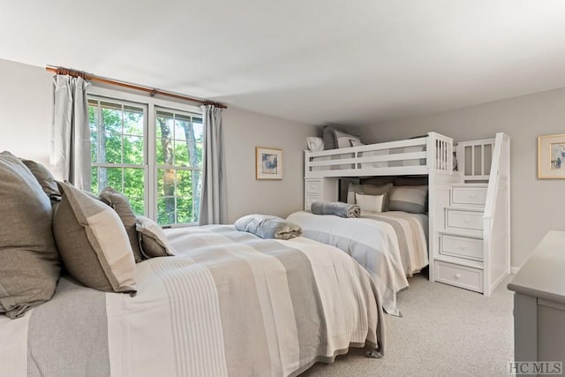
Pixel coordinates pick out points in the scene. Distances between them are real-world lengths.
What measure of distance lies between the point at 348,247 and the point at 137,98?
273cm

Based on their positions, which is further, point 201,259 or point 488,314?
point 488,314

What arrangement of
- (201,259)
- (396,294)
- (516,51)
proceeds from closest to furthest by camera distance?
(201,259)
(516,51)
(396,294)

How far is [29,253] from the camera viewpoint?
0.89m

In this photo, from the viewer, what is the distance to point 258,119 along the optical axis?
3.76 metres

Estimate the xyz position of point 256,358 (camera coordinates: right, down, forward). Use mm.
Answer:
(-118, 766, 1171)

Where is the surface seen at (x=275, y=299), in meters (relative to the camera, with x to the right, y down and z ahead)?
(-0.03, 0.55, 1.28)

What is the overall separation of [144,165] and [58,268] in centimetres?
212

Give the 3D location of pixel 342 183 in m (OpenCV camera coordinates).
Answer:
(1.03, -0.09, 4.46)

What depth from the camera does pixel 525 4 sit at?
1.53m

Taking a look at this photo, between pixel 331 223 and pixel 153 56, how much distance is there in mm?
2285

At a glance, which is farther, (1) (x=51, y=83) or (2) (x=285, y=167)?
(2) (x=285, y=167)

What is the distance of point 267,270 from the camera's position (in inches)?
51.4

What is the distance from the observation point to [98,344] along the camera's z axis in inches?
34.0

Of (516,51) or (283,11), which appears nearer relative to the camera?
(283,11)

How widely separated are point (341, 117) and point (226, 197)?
2166 mm

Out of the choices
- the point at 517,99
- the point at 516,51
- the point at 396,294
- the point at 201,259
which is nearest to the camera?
the point at 201,259

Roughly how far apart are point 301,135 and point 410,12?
2.74 metres

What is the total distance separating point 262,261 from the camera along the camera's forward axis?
1.34 meters

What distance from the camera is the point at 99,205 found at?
1065mm

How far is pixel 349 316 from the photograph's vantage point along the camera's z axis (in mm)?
1520

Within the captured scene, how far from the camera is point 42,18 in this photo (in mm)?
1668

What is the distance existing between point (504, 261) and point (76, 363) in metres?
3.98
